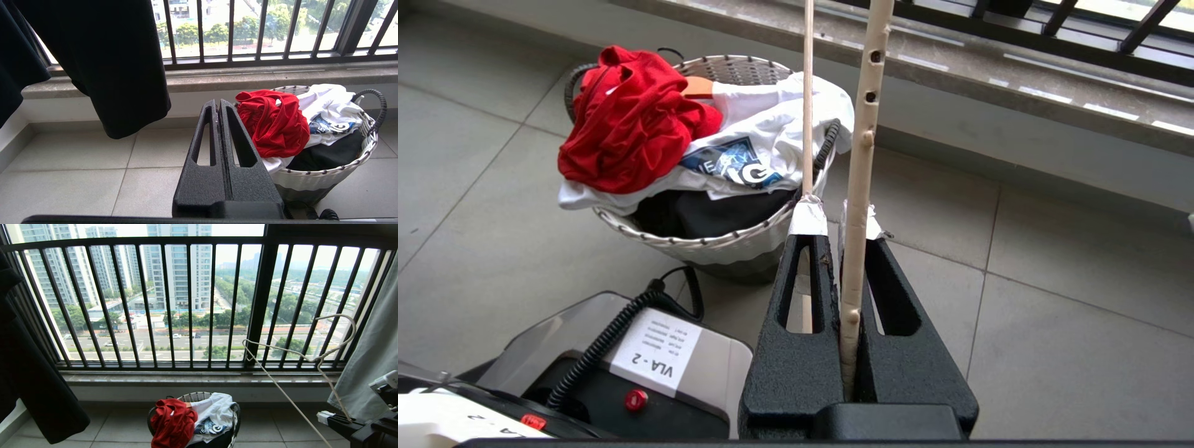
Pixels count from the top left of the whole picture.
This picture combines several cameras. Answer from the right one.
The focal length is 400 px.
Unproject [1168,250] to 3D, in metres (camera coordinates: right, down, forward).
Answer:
(0.801, 0.054, 0.866)

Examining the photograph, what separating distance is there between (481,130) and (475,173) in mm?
138

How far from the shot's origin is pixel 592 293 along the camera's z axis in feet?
2.818

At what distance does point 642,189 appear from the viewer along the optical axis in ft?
1.918

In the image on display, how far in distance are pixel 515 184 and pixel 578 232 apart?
22.7 cm

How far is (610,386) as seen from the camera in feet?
1.799

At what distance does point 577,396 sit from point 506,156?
0.755 meters

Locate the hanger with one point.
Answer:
(861, 174)

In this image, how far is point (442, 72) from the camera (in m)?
1.122

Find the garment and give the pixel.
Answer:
[628, 118]

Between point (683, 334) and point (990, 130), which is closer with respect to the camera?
point (683, 334)

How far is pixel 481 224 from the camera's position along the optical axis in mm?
930

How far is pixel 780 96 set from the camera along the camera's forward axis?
2.027ft

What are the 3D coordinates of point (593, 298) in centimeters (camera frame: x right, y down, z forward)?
(-30.4, 10.6, 59.6)

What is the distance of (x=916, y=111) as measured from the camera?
85.4cm

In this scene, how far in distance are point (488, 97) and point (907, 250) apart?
117.1 cm

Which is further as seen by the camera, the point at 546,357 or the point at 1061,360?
the point at 1061,360

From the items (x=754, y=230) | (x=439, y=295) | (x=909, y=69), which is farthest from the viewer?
(x=439, y=295)

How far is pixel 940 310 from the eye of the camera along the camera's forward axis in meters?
0.835
